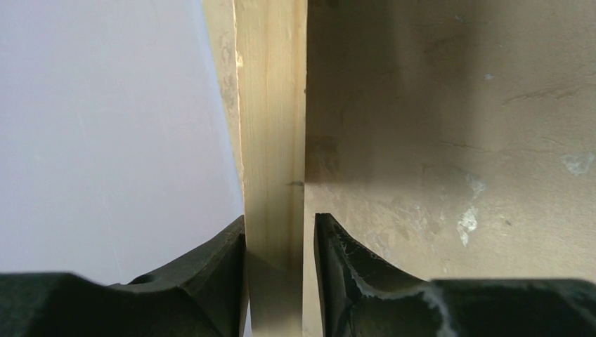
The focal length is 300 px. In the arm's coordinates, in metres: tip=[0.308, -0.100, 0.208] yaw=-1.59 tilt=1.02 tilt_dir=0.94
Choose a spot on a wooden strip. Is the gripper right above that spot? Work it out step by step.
Wooden strip: pixel (270, 19)
Spot straight below the gripper: (469, 160)
Error right in the image ≈ 0.025 m, ignoring height (the point only appears left of the landing spot because of the viewpoint)
Error up in the image ≈ 0.085 m
Image right, in the arm's axes = (cos(yaw), sin(yaw)) = (cos(-1.59), sin(-1.59)) = (-0.019, -1.000)
Image up, in the arm's axes = (-sin(yaw), cos(yaw)) = (1.000, -0.019)
Move = error right × image right + error up × image up = 0.025 × (-0.019, -1.000) + 0.085 × (1.000, -0.019) = (0.085, -0.027) m
Goal = tip + move = (0.308, -0.100) + (0.085, -0.027) = (0.393, -0.127) m
Length of the move = √(0.085² + (-0.027)²) = 0.089 m
Lined up (within 0.02 m)? 0.089 ≥ 0.02, so no
